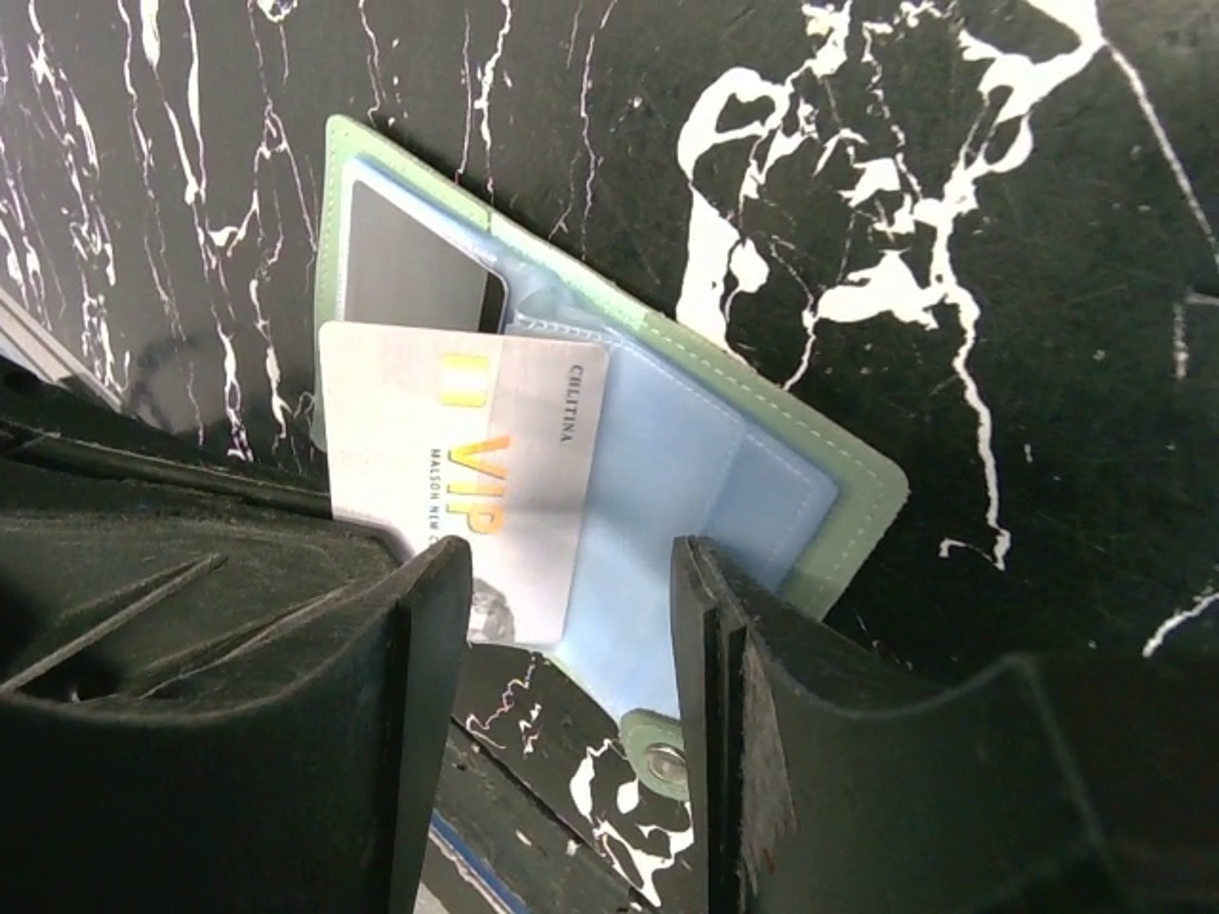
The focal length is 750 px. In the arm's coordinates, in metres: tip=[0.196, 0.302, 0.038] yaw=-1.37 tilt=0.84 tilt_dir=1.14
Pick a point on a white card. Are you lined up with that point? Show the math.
White card: pixel (467, 478)
Where the gripper would land if lowered vertically: (628, 516)
Error right in the image ~ -0.027 m
Error up in the image ~ 0.009 m
Image right, in the arm's axes = (cos(yaw), sin(yaw)) = (cos(-1.37), sin(-1.37)) = (0.199, -0.980)
Image up, in the arm's axes = (-sin(yaw), cos(yaw)) = (0.980, 0.199)
Move = error right * image right + error up * image up = -0.027 * (0.199, -0.980) + 0.009 * (0.980, 0.199) = (0.003, 0.028) m
Goal = tip + move = (0.196, 0.302) + (0.003, 0.028) = (0.199, 0.330) m
Distance to move = sqrt(0.003**2 + 0.028**2) = 0.028 m
Lined up (within 0.02 m)? 0.028 >= 0.02, so no
